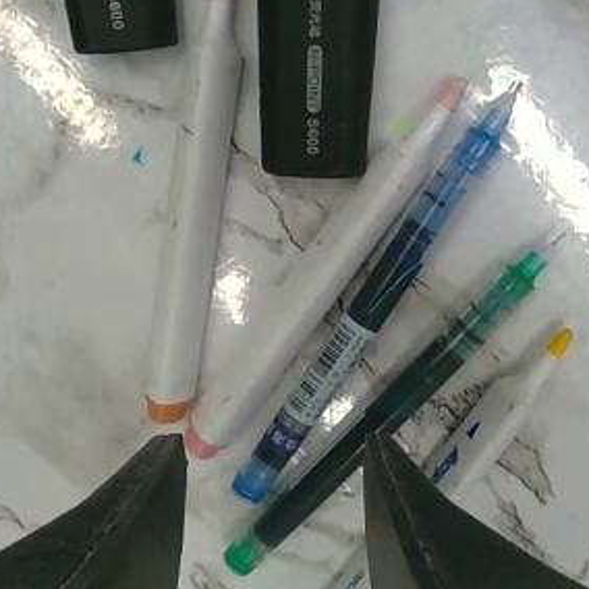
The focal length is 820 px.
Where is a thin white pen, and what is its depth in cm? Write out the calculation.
Pixel: (187, 258)
Endpoints: (174, 183), (225, 190)
Size in the image = sqrt((225 - 174)^2 + (190 - 183)^2) = 51 px
Actual size ≈ 1.3 cm
Distance from the camera = focal length * actual size / size in the image = 820 * 1.3 / 51 = 20.9 cm
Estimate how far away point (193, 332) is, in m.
0.20
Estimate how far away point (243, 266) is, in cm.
20.4
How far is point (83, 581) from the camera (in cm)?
8.3
